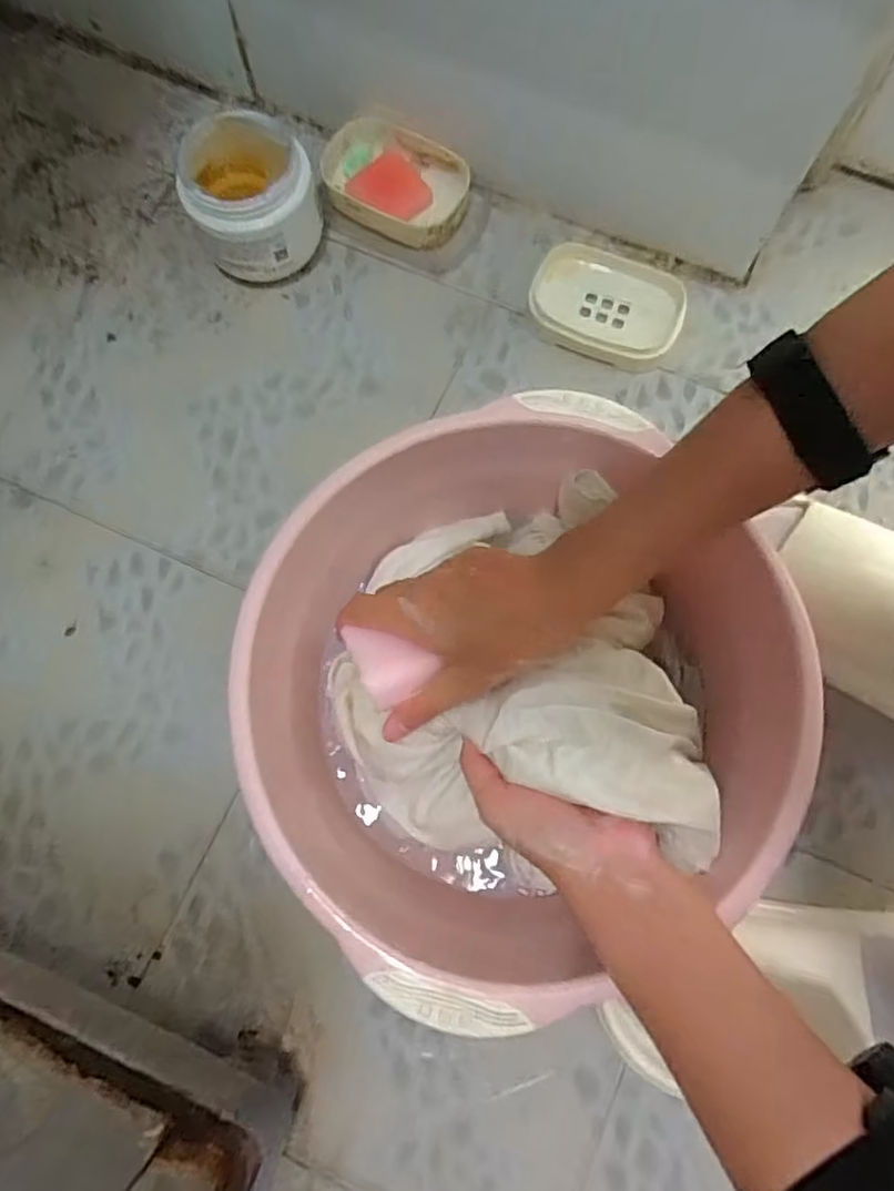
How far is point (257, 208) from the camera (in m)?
0.492
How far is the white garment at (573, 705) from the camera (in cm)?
40.0
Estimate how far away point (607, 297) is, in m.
0.542
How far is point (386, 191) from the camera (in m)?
0.556
